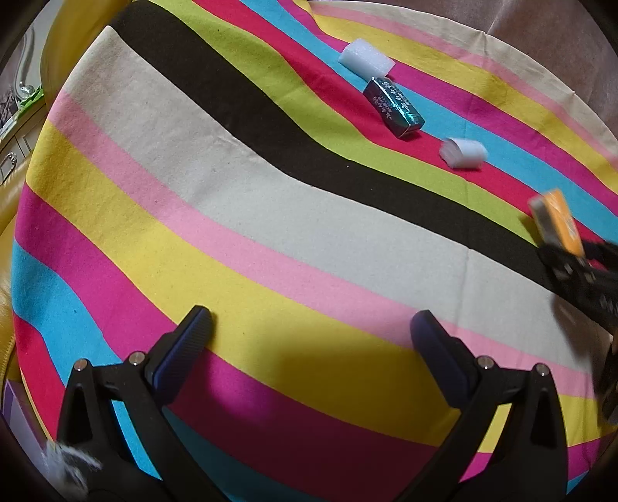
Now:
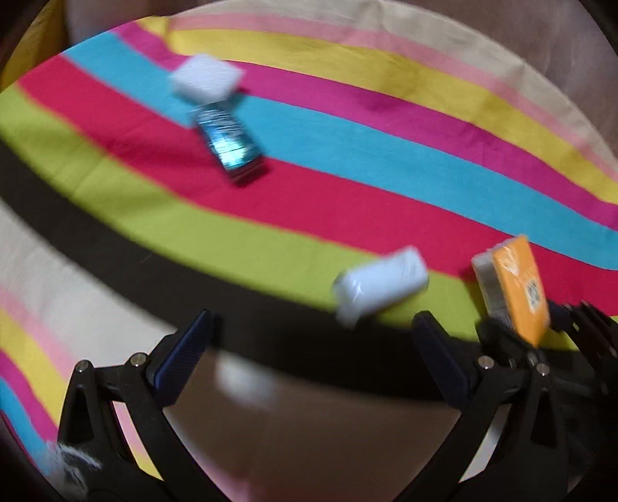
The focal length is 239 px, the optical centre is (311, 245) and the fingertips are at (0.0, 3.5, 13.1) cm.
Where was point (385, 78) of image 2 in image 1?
[487, 91]
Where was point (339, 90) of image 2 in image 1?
[457, 93]
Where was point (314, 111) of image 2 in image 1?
[440, 105]
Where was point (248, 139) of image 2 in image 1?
[414, 109]
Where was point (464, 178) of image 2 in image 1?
[534, 168]
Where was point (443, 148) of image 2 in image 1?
[521, 146]
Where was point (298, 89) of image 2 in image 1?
[429, 86]
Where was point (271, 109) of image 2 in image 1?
[412, 96]
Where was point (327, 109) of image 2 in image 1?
[449, 106]
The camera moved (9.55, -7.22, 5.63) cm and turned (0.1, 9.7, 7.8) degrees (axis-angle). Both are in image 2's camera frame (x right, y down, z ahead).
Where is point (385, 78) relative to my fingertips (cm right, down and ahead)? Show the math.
Match in image 1: (487, 91)
Lens distortion: too large to triangulate
Depth ≈ 18.3 cm
Right of the camera ≈ 7.2 cm
Down from the camera ≈ -16.2 cm
From the fingertips = (right, down, depth) − fingertips = (7.2, -16.2, 18.3) − (0.0, 3.5, 13.1) = (7.2, -19.7, 5.2) cm
Between the fingers? no
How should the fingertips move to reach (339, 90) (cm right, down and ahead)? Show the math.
Match in image 1: (457, 93)
Lens distortion: too large to triangulate
Depth ≈ 19.4 cm
Right of the camera ≈ 2.7 cm
Down from the camera ≈ -14.9 cm
From the fingertips = (right, down, depth) − fingertips = (2.7, -14.9, 19.4) − (0.0, 3.5, 13.1) = (2.7, -18.4, 6.3) cm
Between the fingers? no
